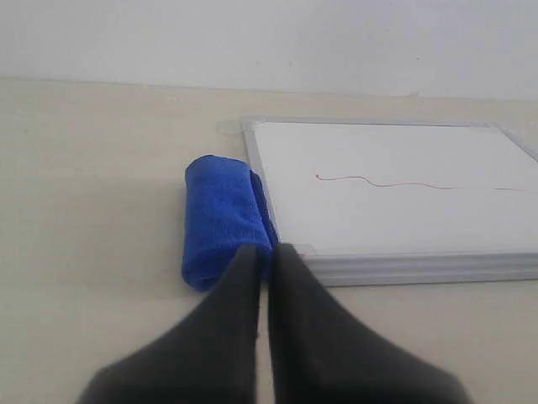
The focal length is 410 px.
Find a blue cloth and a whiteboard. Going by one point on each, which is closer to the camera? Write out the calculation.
Blue cloth: at (219, 220), depth ≈ 34.5 cm
Whiteboard: at (395, 214), depth ≈ 43.7 cm
Comparison: 34.5 < 43.7
Answer: blue cloth
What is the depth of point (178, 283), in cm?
33.6
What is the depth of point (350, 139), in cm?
56.6
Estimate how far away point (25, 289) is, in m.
0.317
